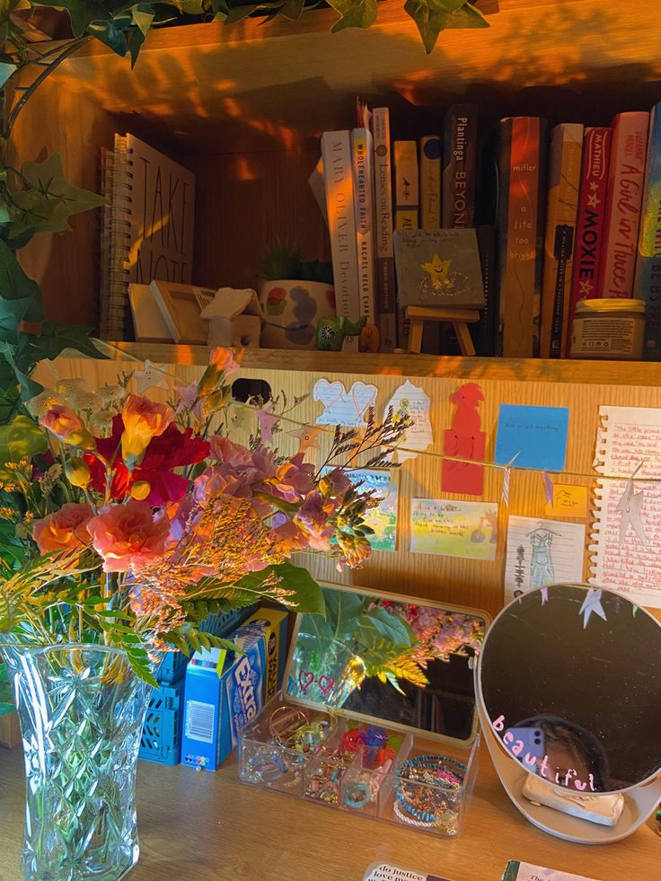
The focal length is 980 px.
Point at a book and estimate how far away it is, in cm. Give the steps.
Location: (384, 229)
Opposite edges: (381, 107), (388, 351)
Span in pixels = √((388 - 381)² + (351 - 107)²) = 244 px
Actual span ≈ 23.3 cm
Distance from the camera = focal length · actual span / span in pixels = 980 · 23.3 / 244 = 93.6 cm
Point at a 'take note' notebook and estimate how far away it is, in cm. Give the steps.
Location: (144, 227)
Opposite edges: (122, 339), (154, 150)
Span in pixels = √((154 - 122)² + (339 - 150)²) = 192 px
Actual span ≈ 19.7 cm
Distance from the camera = focal length · actual span / span in pixels = 980 · 19.7 / 192 = 100.6 cm
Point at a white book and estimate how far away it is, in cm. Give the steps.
Location: (341, 224)
Opposite edges: (334, 131), (352, 350)
Span in pixels = √((352 - 334)² + (350 - 131)²) = 220 px
Actual span ≈ 20.9 cm
Distance from the camera = focal length · actual span / span in pixels = 980 · 20.9 / 220 = 93.1 cm
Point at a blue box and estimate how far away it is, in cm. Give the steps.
Location: (232, 688)
Opposite edges: (185, 763), (278, 611)
Span in pixels = √((278 - 185)² + (763 - 611)²) = 178 px
Actual span ≈ 16.6 cm
Distance from the camera = focal length · actual span / span in pixels = 980 · 16.6 / 178 = 91.4 cm
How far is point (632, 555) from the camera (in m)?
0.884
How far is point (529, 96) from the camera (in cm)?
92.3
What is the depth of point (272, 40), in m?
0.851
